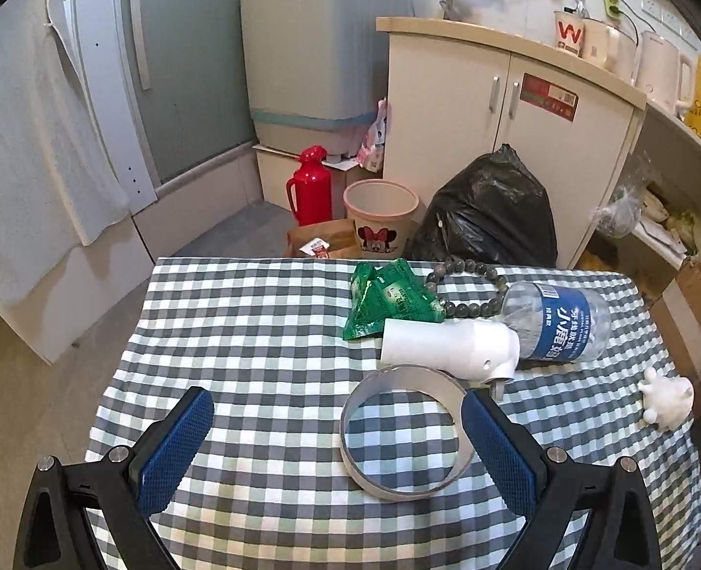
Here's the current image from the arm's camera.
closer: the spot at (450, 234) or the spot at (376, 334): spot at (376, 334)
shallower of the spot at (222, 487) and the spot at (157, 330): spot at (222, 487)
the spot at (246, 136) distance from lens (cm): 111
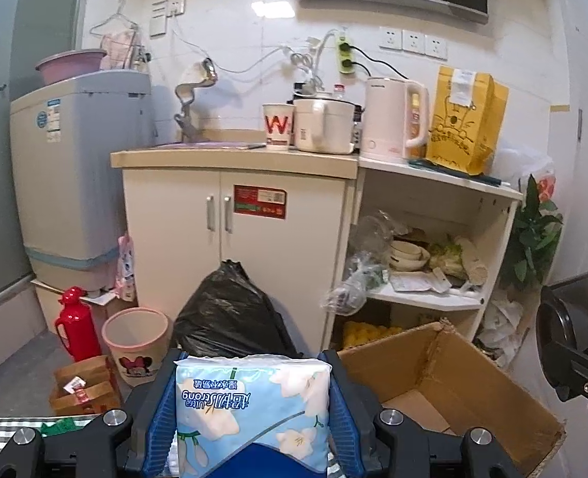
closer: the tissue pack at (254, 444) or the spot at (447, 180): tissue pack at (254, 444)
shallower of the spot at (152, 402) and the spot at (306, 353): spot at (152, 402)
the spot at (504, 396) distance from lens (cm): 33
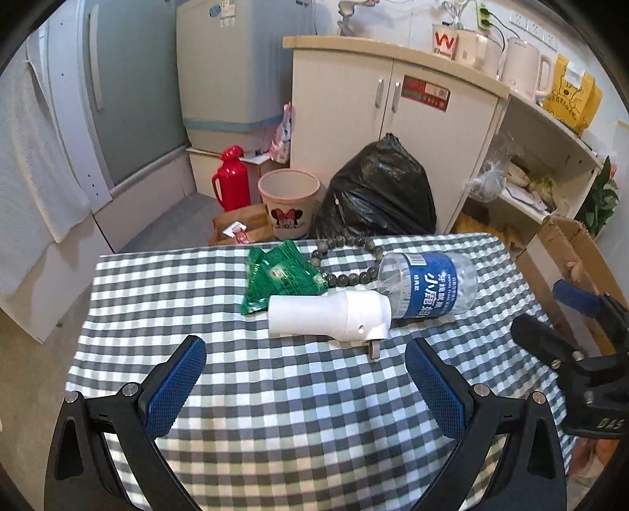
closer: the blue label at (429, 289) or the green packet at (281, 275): blue label
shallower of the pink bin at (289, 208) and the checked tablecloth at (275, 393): checked tablecloth
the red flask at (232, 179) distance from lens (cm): 83
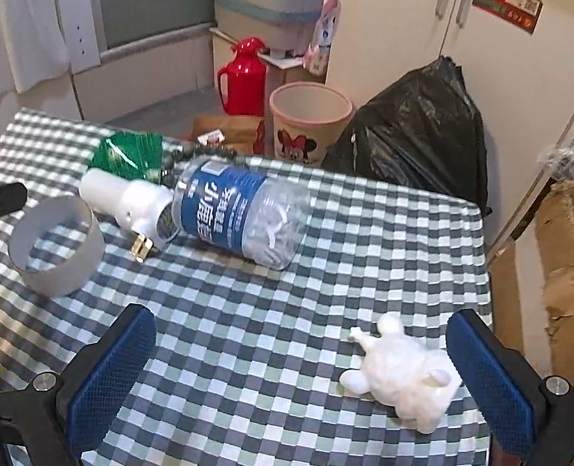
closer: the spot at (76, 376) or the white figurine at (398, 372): spot at (76, 376)
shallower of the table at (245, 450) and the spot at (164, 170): table at (245, 450)
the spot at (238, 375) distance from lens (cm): 20
